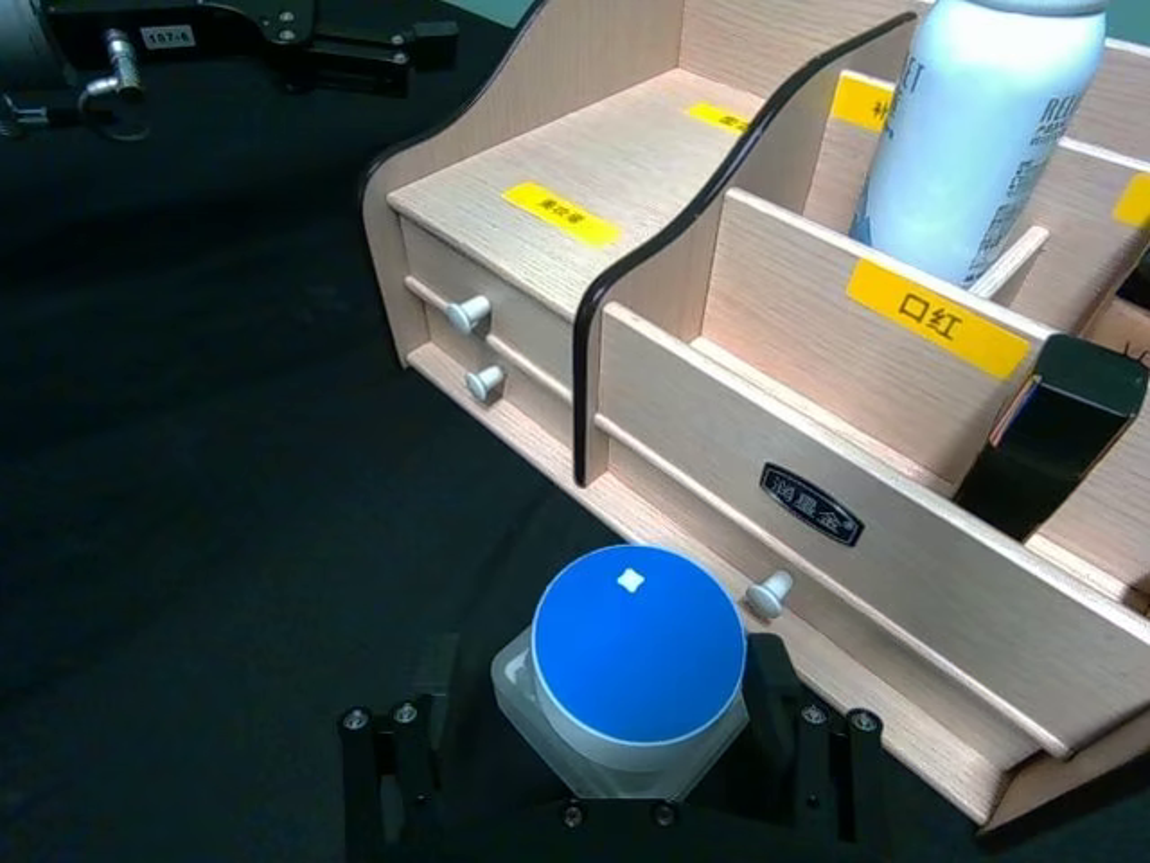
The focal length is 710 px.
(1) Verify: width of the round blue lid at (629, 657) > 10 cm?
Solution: No
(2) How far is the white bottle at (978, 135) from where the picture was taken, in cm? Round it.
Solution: Roughly 18 cm from the viewpoint.
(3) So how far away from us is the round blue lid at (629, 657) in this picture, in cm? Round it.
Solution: Roughly 17 cm.
